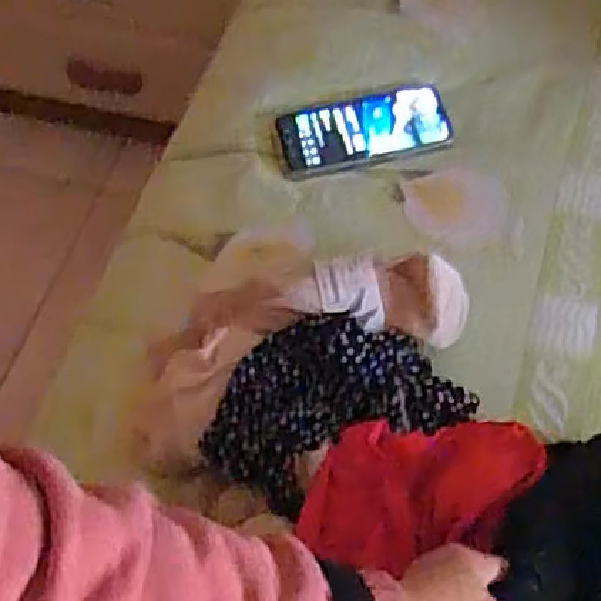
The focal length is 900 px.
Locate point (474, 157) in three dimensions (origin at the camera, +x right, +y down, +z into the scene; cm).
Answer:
(16.2, -13.2, 83.1)

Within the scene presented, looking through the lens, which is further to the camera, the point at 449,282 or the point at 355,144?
the point at 355,144

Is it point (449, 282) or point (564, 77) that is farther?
point (564, 77)

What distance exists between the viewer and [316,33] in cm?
90.8

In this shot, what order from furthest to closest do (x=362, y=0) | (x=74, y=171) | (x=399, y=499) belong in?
(x=74, y=171), (x=362, y=0), (x=399, y=499)

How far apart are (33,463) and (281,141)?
1.911ft

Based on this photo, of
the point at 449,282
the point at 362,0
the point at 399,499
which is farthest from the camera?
the point at 362,0

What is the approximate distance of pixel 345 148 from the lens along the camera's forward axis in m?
0.852

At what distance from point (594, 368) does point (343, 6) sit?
45.4 centimetres

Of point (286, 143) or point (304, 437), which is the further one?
point (286, 143)

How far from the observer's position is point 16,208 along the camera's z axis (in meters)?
1.491

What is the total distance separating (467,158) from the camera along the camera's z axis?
83.0 centimetres

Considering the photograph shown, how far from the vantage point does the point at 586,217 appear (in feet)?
2.515

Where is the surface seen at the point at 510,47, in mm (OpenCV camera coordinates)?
(208, -250, 892)

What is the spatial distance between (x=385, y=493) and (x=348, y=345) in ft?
0.440

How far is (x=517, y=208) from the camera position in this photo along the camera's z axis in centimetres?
78.6

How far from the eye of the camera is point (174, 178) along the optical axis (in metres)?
0.872

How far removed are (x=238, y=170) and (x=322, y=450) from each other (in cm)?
33.2

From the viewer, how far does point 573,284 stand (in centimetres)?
73.9

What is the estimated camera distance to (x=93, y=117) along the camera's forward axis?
137.9 centimetres

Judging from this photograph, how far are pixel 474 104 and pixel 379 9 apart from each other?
145mm

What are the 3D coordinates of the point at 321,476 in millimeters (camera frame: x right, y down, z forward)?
(14, 117, 590)

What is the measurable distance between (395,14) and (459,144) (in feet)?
0.550
